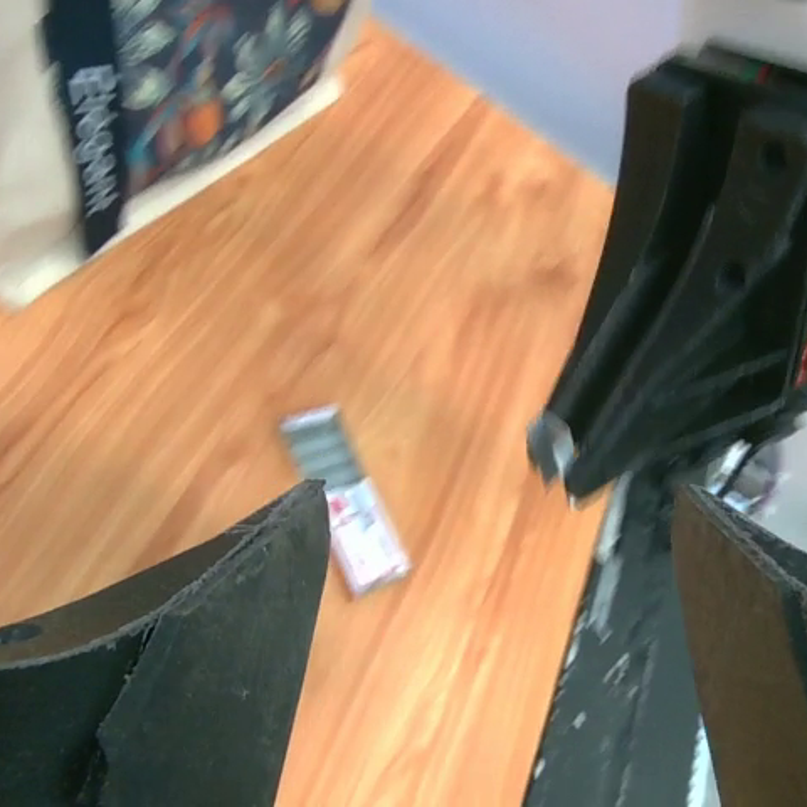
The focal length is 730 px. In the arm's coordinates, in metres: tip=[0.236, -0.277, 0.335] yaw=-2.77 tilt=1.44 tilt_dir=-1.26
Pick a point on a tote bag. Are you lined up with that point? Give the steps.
Tote bag: at (32, 116)
Spot straight below the gripper: (251, 711)
Error right in the image: about -0.172 m
Error up in the image: about 0.250 m
Image right, in the arm's axes = (cos(yaw), sin(yaw)) = (cos(-2.77), sin(-2.77)) = (-0.932, -0.363)
Image up, in the arm's axes = (-sin(yaw), cos(yaw)) = (0.363, -0.932)
Move = error right * image right + error up * image up = -0.172 * (-0.932, -0.363) + 0.250 * (0.363, -0.932) = (0.251, -0.171) m
New position = tip + move = (0.236, -0.277) + (0.251, -0.171) = (0.487, -0.448) m
Length of the move = sqrt(0.251^2 + (-0.171)^2) = 0.304 m
Lined up (within 0.02 m)? 0.304 >= 0.02, so no
